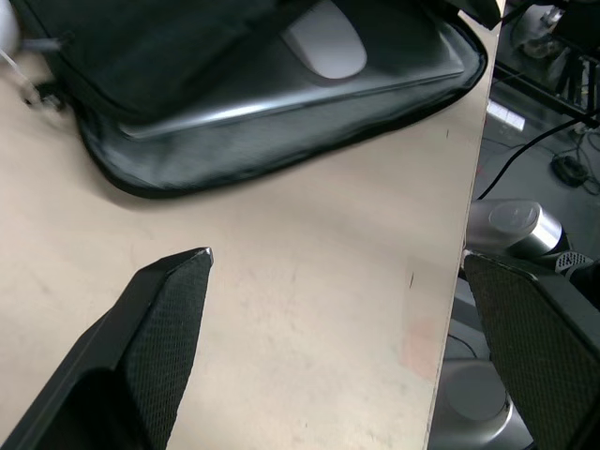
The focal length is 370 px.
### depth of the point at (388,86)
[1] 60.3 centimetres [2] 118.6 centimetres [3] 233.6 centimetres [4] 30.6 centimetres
4

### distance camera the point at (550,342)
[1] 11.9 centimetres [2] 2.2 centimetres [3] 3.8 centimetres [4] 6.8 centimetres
4

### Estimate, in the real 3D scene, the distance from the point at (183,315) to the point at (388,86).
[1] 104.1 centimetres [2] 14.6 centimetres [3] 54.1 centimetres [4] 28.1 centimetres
4

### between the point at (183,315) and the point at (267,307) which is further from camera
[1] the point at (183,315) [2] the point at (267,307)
2

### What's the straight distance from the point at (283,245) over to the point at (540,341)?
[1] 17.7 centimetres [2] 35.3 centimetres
1

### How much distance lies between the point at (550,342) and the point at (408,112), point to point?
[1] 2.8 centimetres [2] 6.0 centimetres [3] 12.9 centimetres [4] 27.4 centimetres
4

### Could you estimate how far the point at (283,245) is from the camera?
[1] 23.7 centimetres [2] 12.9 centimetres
1

